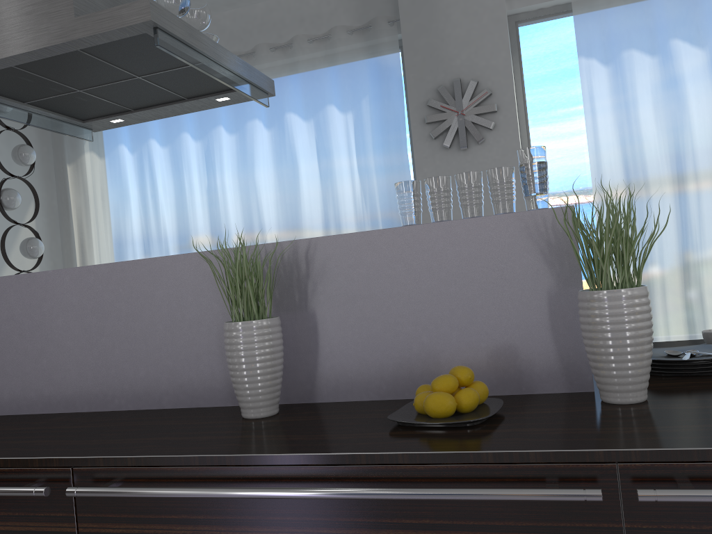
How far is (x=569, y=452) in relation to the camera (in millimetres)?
1035

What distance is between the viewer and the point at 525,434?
3.78ft

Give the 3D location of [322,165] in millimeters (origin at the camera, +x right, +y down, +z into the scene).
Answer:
(-255, -787, 4765)

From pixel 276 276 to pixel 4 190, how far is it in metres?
3.42

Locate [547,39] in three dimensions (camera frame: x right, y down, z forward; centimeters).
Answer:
(139, -165, 449)

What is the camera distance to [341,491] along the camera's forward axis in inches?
43.5

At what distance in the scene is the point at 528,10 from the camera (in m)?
4.49

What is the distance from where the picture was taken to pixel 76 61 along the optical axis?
2176 millimetres

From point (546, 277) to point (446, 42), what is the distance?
11.0ft

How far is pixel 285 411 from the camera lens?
1598mm

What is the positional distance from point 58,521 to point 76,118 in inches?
80.0

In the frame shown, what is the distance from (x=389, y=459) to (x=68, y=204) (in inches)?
206

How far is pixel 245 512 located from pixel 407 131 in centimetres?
395

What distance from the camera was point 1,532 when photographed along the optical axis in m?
1.40

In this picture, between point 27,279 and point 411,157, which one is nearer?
point 27,279

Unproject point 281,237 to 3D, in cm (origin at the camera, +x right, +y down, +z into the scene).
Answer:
(-58, -23, 486)

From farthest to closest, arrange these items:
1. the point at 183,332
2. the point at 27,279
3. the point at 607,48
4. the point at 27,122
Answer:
the point at 607,48
the point at 27,122
the point at 27,279
the point at 183,332

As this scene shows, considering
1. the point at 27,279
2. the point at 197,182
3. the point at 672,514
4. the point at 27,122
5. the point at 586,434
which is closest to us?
the point at 672,514

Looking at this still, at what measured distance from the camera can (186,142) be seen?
17.0 feet

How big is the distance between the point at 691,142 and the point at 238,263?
361cm

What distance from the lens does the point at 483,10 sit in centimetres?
435

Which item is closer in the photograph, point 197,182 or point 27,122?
point 27,122

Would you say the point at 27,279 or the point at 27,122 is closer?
the point at 27,279
